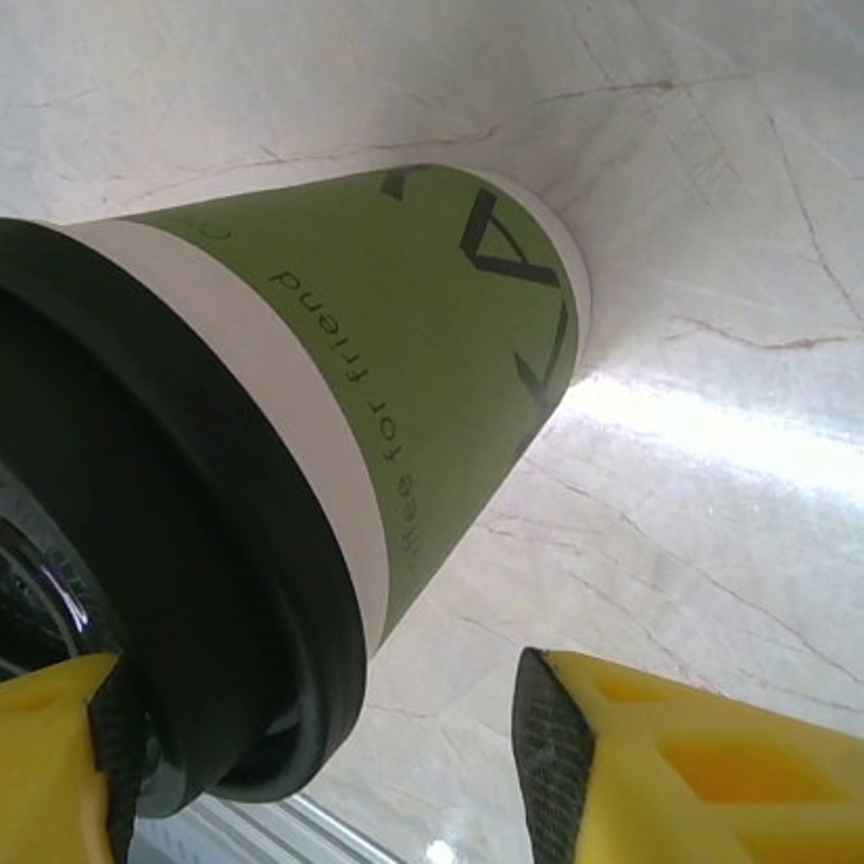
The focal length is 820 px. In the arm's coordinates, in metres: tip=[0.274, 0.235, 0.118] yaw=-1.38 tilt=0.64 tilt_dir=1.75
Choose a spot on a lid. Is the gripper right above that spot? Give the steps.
Lid: pixel (138, 508)
Spot straight below the gripper: (329, 694)
Gap right in the image ≈ -0.017 m
Gap up in the image ≈ 0.025 m
Image right, in the arm's axes = (cos(yaw), sin(yaw)) = (cos(-1.38), sin(-1.38)) = (0.190, -0.982)
Image up, in the arm's axes = (-sin(yaw), cos(yaw)) = (0.982, 0.190)
Move = gap right × image right + gap up × image up = -0.017 × (0.190, -0.982) + 0.025 × (0.982, 0.190) = (0.021, 0.021) m
Goal = tip + move = (0.274, 0.235) + (0.021, 0.021) = (0.295, 0.256) m
Distance to move = √(0.021² + 0.021²) = 0.030 m
Lined up (within 0.02 m)? 0.030 ≥ 0.02, so no
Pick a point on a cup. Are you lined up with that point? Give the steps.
Cup: pixel (430, 341)
Spot straight below the gripper: (329, 694)
Gap right in the image ≈ -0.011 m (measured parallel to the ground, though from here the point appears right of the landing spot)
Gap up in the image ≈ 0.028 m
Image right, in the arm's axes = (cos(yaw), sin(yaw)) = (cos(-1.38), sin(-1.38)) = (0.190, -0.982)
Image up, in the arm's axes = (-sin(yaw), cos(yaw)) = (0.982, 0.190)
Move = gap right × image right + gap up × image up = -0.011 × (0.190, -0.982) + 0.028 × (0.982, 0.190) = (0.025, 0.016) m
Goal = tip + move = (0.274, 0.235) + (0.025, 0.016) = (0.299, 0.251) m
Distance to move = √(0.025² + 0.016²) = 0.030 m
Lined up (within 0.02 m)? 0.030 ≥ 0.02, so no
